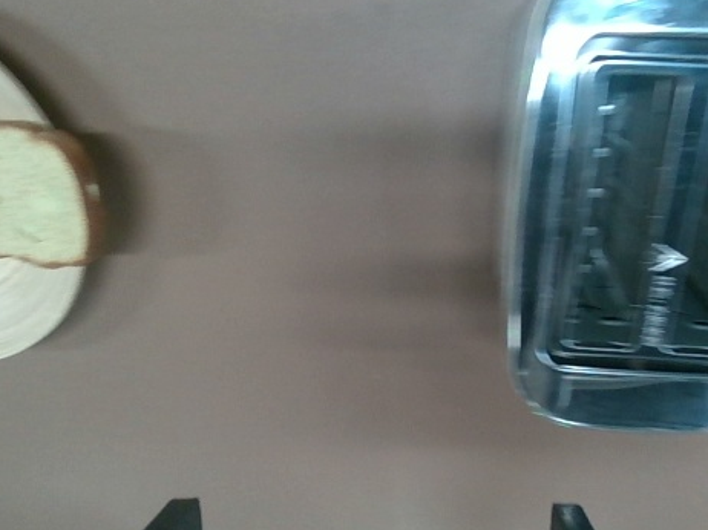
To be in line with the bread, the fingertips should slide 290 millimeters left.
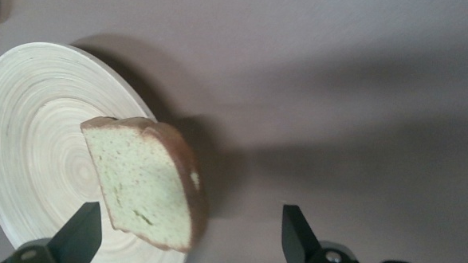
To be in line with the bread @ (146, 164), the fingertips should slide 44 millimeters left.
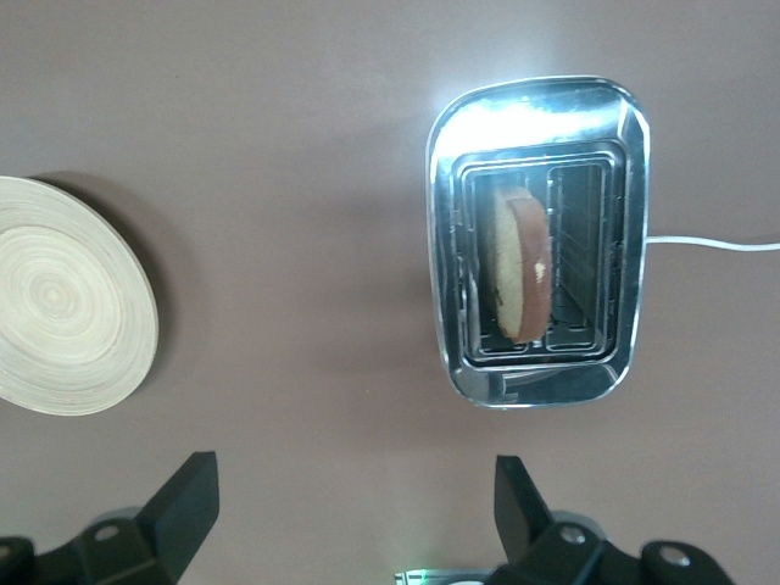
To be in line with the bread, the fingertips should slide 92 millimeters right.
